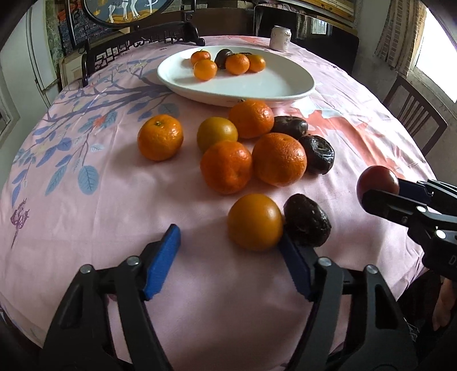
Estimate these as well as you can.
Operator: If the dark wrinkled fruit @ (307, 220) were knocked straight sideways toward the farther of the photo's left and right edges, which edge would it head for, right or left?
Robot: left
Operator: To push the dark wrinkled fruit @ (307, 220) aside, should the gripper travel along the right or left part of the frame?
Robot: right
